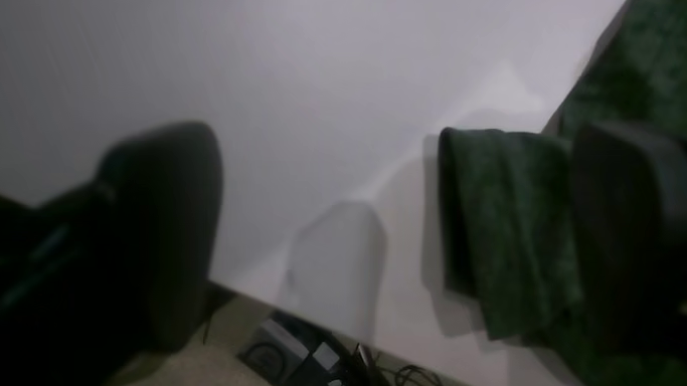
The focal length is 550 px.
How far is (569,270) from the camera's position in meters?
0.17

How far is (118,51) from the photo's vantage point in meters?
0.22

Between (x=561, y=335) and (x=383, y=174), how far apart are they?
8.8 cm

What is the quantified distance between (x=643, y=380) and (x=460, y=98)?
0.12 meters

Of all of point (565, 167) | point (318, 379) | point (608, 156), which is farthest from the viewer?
point (318, 379)

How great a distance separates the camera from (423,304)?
203 millimetres

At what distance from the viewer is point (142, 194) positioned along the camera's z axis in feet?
0.26

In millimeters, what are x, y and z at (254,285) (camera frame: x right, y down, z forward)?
(-32, 34, 208)

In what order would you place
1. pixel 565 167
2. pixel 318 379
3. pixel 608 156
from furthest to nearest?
pixel 318 379
pixel 565 167
pixel 608 156

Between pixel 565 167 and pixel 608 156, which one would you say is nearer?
pixel 608 156

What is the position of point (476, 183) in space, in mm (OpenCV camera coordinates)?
(45, -3, 181)

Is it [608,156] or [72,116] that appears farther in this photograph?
[72,116]

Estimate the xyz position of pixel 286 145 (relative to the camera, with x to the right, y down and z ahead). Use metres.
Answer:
(-0.021, -0.018, 0.210)

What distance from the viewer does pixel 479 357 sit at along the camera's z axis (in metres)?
0.20

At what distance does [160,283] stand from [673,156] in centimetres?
7.7

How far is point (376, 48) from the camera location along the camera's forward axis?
210mm

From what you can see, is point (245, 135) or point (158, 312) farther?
point (245, 135)

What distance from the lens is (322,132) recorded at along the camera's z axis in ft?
0.69

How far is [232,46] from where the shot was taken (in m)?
0.21

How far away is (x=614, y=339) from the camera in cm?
8.1

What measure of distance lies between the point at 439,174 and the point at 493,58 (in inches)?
2.02

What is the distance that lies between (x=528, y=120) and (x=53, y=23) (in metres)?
0.18

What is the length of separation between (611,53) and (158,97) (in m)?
0.17
